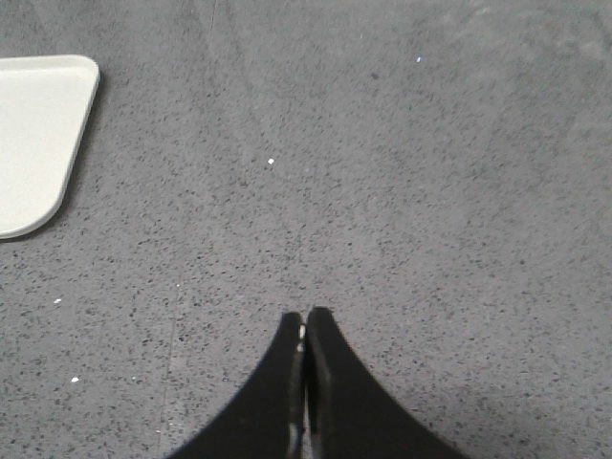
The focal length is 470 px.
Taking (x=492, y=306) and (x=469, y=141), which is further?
(x=469, y=141)

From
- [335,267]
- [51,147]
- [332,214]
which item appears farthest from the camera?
[51,147]

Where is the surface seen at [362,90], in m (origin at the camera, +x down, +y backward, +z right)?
(-0.122, -0.449, 0.057)

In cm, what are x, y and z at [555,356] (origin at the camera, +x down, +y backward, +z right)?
(8.3, -28.5, 15.1)

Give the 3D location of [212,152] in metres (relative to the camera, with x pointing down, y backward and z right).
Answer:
(-0.056, -0.398, -0.076)

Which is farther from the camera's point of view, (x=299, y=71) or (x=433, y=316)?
(x=299, y=71)

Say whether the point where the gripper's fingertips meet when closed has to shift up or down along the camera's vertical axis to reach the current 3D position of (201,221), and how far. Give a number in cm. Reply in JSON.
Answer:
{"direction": "up", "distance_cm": 3.0}

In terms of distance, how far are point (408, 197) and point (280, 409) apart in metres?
0.308

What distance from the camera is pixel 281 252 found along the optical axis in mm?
334

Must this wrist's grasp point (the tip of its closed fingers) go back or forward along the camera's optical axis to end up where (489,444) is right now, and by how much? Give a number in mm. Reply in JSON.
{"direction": "forward", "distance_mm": 139}

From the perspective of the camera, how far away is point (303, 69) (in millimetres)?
472

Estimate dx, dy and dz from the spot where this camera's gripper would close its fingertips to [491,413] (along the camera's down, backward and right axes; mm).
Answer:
(77, -148, 102)

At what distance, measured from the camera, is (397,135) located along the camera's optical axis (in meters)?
0.408

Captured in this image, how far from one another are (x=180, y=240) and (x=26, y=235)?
0.370 feet

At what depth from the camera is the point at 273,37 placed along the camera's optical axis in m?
0.509

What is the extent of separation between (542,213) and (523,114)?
0.116 meters

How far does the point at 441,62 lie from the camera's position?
1.559 feet

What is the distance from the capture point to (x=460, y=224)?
1.140 ft

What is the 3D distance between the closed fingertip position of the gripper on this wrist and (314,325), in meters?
0.016

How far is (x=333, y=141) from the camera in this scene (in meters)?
0.405

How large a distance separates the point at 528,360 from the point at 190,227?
240 mm

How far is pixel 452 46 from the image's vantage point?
19.43 inches

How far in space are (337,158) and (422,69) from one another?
152 millimetres

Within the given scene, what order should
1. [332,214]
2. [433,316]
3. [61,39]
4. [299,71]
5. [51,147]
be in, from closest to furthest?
[433,316] < [332,214] < [51,147] < [299,71] < [61,39]

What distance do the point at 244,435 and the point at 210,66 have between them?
0.458 meters

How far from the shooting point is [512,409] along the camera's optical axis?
26.6cm
